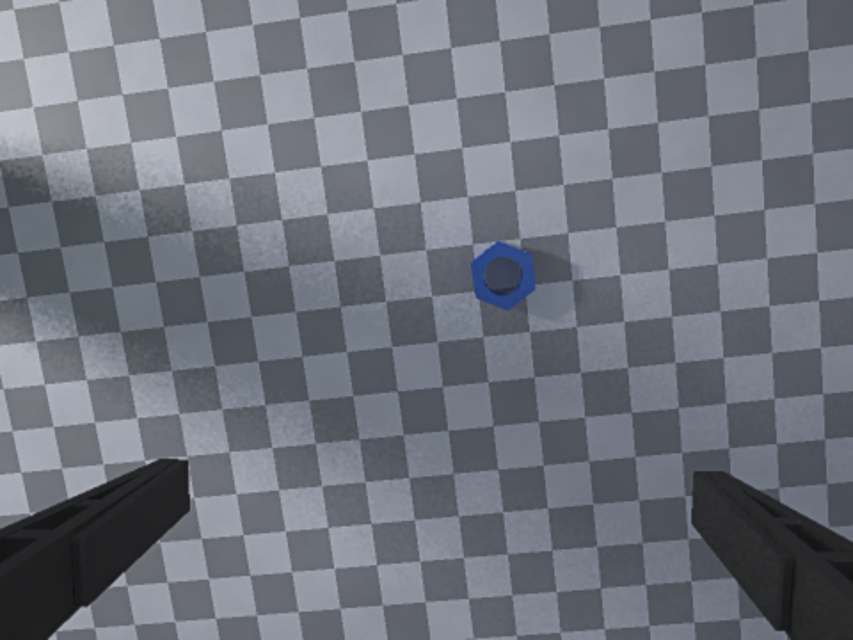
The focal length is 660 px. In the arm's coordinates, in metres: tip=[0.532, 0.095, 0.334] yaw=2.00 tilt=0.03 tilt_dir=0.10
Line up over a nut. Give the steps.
Nut: pixel (514, 294)
Where the gripper would land: (463, 317)
Error right in the image ≈ 0.026 m
Error up in the image ≈ 0.014 m
Image right, in the arm's axes = (cos(yaw), sin(yaw)) = (cos(2.00), sin(2.00)) = (-0.416, 0.909)
Image up, in the arm's axes = (-sin(yaw), cos(yaw)) = (-0.909, -0.416)
Move = error right × image right + error up × image up = 0.026 × (-0.416, 0.909) + 0.014 × (-0.909, -0.416) = (-0.024, 0.018) m
New position = tip + move = (0.532, 0.095) + (-0.024, 0.018) = (0.508, 0.113) m
Distance to move = √((-0.024)² + 0.018²) = 0.030 m
Lined up already (within 0.02 m)? 0.030 ≥ 0.02, so no
